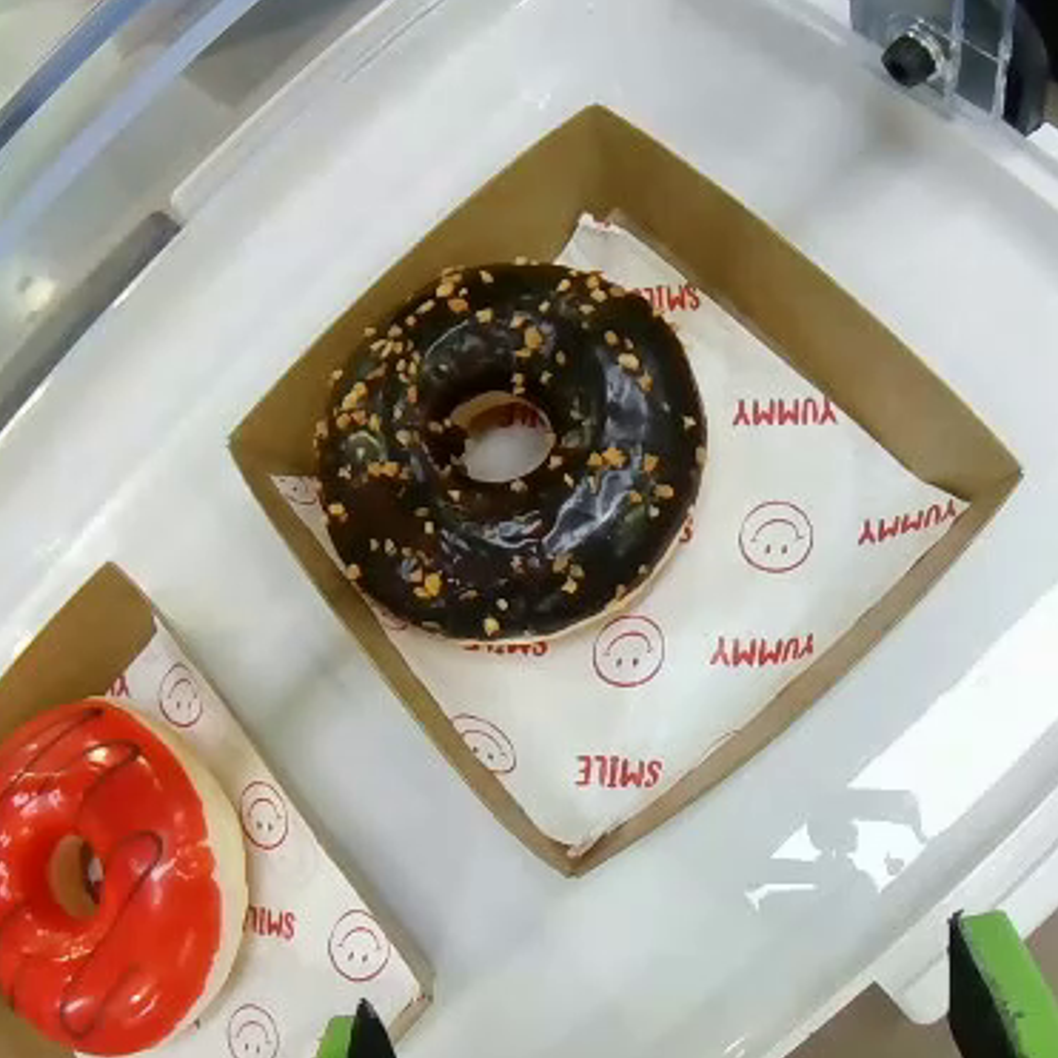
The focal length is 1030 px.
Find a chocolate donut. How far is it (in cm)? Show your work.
Pixel: (526, 557)
Endpoints: (318, 469), (707, 434)
Size in the image = √((707 − 318)² + (469 − 434)²) = 391 px
Physical size ≈ 9.0 cm
Depth = focal length × physical size ÷ size in the image = 1030 × 9.0 ÷ 391 = 23.7 cm
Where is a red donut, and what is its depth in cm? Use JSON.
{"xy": [126, 973], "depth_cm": 23.4}
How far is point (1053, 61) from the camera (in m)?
0.206
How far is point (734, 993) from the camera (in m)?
0.223
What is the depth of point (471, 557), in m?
0.226
